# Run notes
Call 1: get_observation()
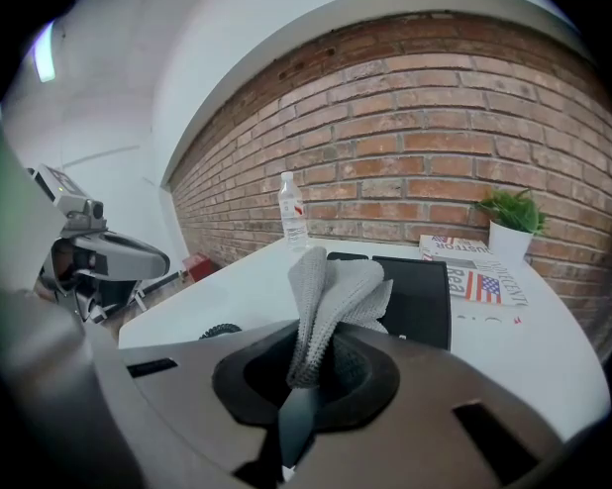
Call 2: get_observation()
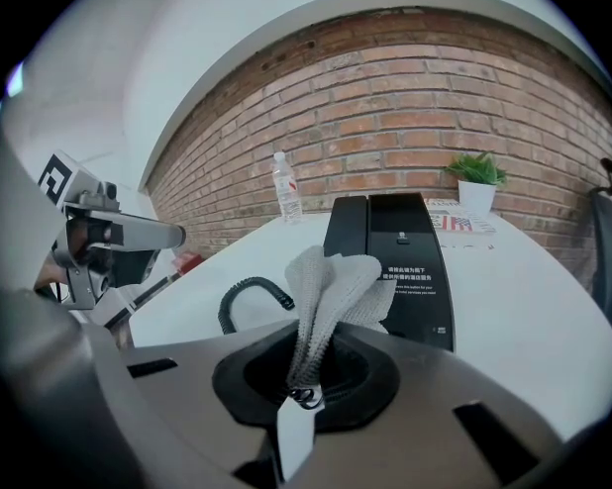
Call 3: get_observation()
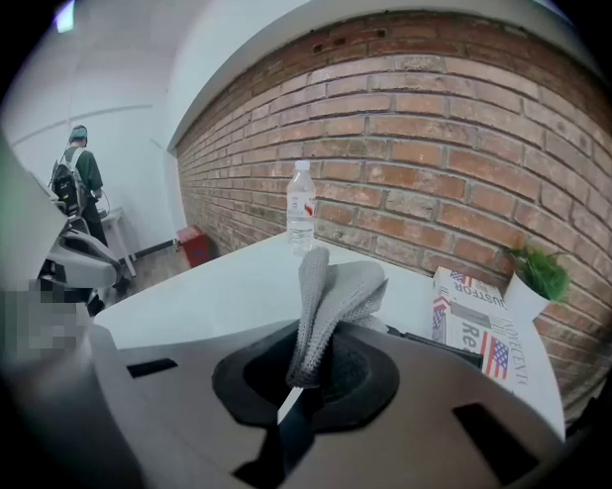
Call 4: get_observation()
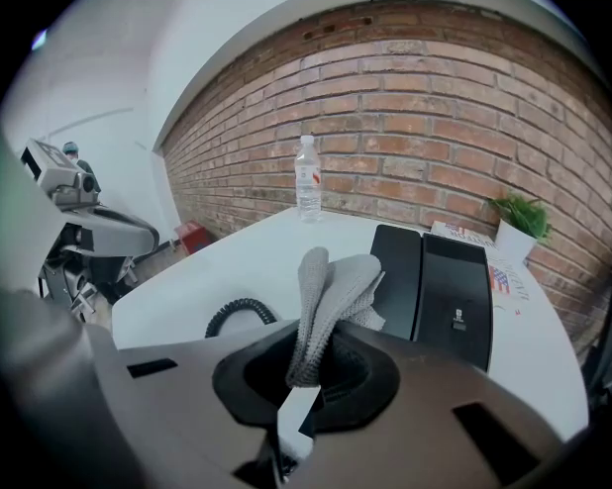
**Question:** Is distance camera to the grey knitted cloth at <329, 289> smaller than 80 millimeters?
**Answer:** No.

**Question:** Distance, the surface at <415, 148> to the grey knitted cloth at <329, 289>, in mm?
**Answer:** 420 millimeters.

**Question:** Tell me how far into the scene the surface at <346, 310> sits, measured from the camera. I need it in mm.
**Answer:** 90 millimeters.

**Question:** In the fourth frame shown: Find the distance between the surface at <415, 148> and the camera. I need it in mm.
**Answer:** 288 millimeters.

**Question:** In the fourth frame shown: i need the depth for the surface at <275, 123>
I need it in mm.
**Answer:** 462 millimeters.

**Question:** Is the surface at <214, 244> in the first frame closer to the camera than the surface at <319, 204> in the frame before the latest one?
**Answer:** No.

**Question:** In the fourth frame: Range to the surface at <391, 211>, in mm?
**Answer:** 394 millimeters.

